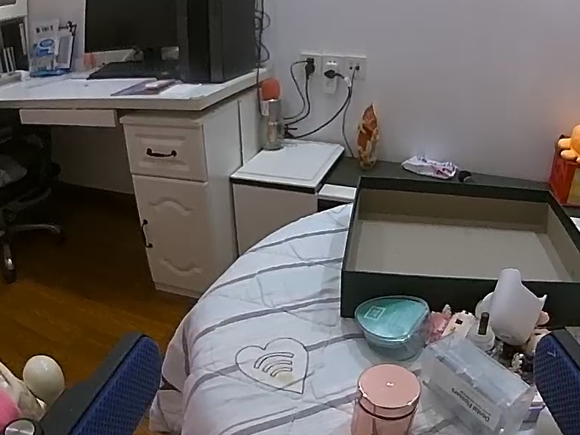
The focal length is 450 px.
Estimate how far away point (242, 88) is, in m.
1.464
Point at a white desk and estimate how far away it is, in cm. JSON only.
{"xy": [150, 131], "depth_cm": 127.7}
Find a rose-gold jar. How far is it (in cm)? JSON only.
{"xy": [385, 406], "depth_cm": 28.0}
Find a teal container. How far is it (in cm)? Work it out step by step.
Location: (391, 323)
Edge pixels: (357, 324), (426, 331)
Size in the image = √((426 - 357)² + (331 - 324)²) = 69 px
Actual size ≈ 6.3 cm
Distance from the camera = focal length × actual size / size in the image = 450 × 6.3 / 69 = 41.1 cm
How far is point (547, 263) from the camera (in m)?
0.531
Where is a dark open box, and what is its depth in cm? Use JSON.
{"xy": [472, 237], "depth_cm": 58.4}
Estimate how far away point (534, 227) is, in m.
0.614
